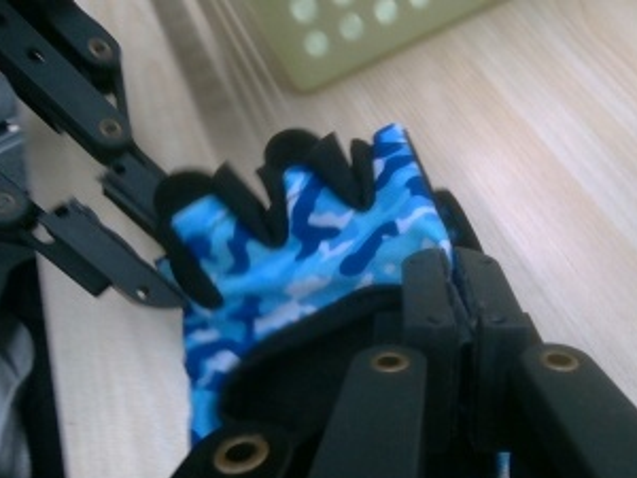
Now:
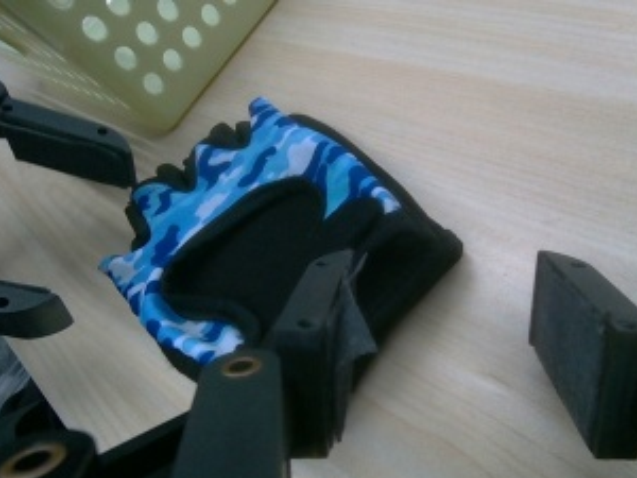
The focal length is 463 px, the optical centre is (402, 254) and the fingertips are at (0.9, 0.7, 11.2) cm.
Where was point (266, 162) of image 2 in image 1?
[381, 243]
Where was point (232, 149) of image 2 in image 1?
[346, 207]
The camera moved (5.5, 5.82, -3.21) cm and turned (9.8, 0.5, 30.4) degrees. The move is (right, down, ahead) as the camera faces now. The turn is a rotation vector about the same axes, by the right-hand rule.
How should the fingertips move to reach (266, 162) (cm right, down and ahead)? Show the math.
Same point in image 1: (381, 243)
Lens distortion: small
Without the rotation = (381, 243) rotated by (-9.8, -0.5, -30.4) degrees = (395, 332)
Disparity in y = 332 - 162 = 170 px
Pixels from centre = 332 - 254 = 78 px
Depth = (focal length * move down - pixels from centre * move ahead) / disparity = (463 * 5.82 - 78 * (-3.21)) / 170 = (2694.66 - (-250.38)) / 170 = 2945.04 / 170 = 17.3 cm
Right of the camera = (x - centre x) * depth / focal length = (266 - 402) * 17.3 / 463 = -5.1 cm
Down from the camera = (y - centre y) * depth / focal length = (162 - 254) * 17.3 / 463 = -3.4 cm
Offset = (right, down, depth) - fingertips = (-5.1, -3.4, 17.3) - (0.9, 0.7, 11.2) = (-6.0, -4.1, 6.1) cm
Between the fingers? no
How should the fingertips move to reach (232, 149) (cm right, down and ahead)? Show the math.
Same point in image 1: (346, 207)
Lens distortion: small
Without the rotation = (346, 207) rotated by (-9.8, -0.5, -30.4) degrees = (346, 319)
Disparity in y = 319 - 149 = 170 px
Pixels from centre = 319 - 254 = 65 px
Depth = (focal length * move down - pixels from centre * move ahead) / disparity = (463 * 5.82 - 65 * (-3.21)) / 170 = (2694.66 - (-208.65)) / 170 = 2903.31 / 170 = 17.1 cm
Right of the camera = (x - centre x) * depth / focal length = (232 - 402) * 17.1 / 463 = -6.3 cm
Down from the camera = (y - centre y) * depth / focal length = (149 - 254) * 17.1 / 463 = -3.9 cm
Offset = (right, down, depth) - fingertips = (-6.3, -3.9, 17.1) - (0.9, 0.7, 11.2) = (-7.2, -4.6, 5.9) cm
Between the fingers? no
